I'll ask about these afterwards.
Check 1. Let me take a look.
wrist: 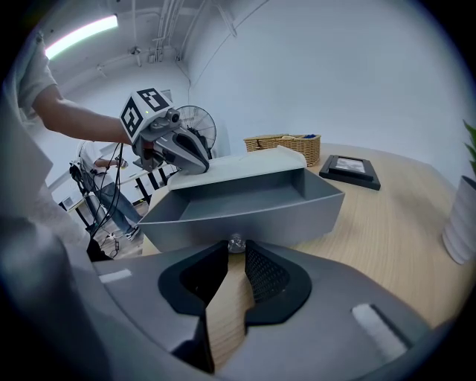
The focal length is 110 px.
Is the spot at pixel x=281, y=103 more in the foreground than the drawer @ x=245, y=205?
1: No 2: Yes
1
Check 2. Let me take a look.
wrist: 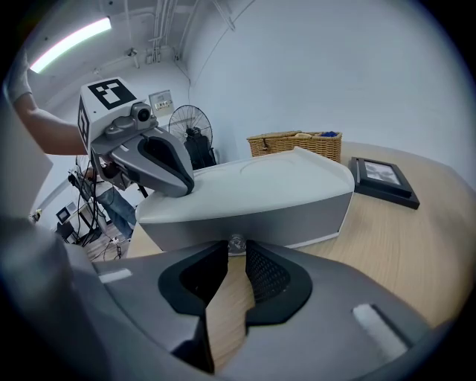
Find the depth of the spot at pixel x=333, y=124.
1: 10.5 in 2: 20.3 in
2
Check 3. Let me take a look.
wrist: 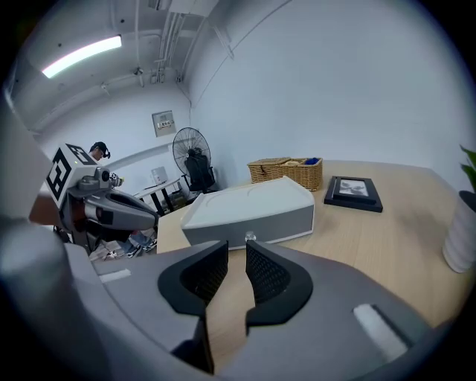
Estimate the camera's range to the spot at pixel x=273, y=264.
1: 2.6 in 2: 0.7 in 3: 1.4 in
1
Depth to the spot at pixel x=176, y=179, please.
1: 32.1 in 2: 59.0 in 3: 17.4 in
2
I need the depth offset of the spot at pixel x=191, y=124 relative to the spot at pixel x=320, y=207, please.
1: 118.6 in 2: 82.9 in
2
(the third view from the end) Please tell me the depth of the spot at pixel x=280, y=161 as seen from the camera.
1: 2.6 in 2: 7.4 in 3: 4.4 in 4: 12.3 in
2
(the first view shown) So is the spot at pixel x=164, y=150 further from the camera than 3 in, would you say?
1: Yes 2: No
1
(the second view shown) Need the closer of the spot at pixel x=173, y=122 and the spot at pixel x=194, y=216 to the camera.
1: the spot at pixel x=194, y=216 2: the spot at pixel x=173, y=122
1
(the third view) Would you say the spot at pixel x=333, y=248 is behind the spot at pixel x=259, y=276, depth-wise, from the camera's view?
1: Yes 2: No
1
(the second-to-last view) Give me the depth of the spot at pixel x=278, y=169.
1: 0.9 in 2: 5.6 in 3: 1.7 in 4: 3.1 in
2
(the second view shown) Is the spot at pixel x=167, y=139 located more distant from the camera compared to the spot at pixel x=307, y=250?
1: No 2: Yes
2
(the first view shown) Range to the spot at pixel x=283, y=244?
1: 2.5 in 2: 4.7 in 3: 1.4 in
2
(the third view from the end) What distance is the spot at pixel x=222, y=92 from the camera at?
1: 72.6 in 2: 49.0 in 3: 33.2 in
2
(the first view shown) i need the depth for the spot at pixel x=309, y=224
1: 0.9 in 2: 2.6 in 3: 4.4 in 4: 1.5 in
3
